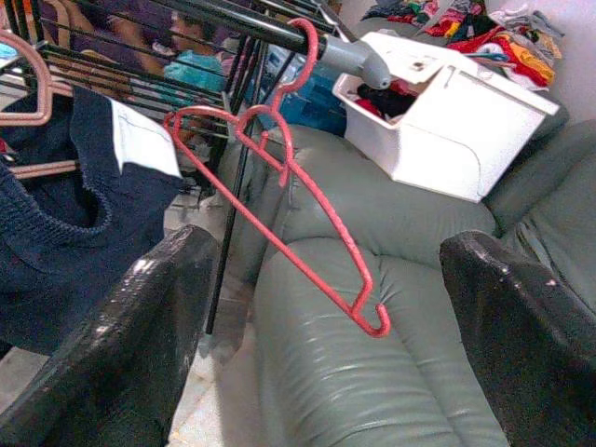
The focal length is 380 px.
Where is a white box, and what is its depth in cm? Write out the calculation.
Position in the image: (448, 120)
Edge pixels: (402, 182), (467, 58)
Span in the image = sqrt((467 - 402)**2 + (182 - 58)**2) = 140 px
True span ~ 29.0 cm
Depth = focal length * true span / span in the image = 380 * 29.0 / 140 = 78.7 cm
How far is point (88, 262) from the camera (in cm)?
32.1
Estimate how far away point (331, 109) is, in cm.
103.8
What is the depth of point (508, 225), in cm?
93.1
